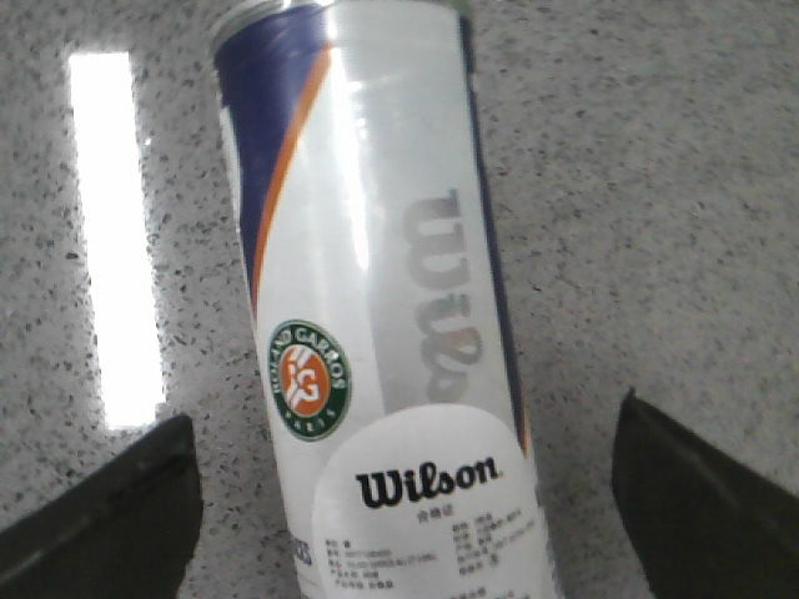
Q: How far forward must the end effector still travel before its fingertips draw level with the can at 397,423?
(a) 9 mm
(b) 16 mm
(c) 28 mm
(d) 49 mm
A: c
